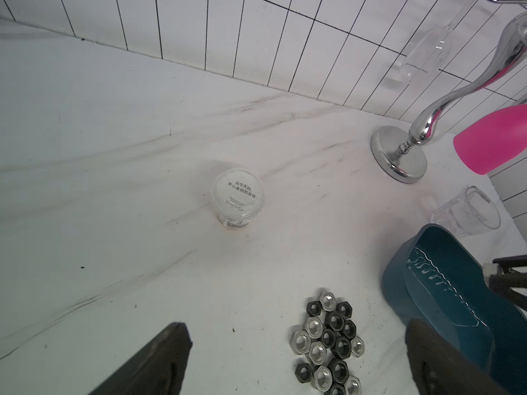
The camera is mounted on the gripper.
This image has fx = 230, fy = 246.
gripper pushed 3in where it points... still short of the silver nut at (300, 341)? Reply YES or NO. YES
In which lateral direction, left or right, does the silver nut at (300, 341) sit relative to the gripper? Right
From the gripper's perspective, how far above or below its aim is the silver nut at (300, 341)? Down 7.7in
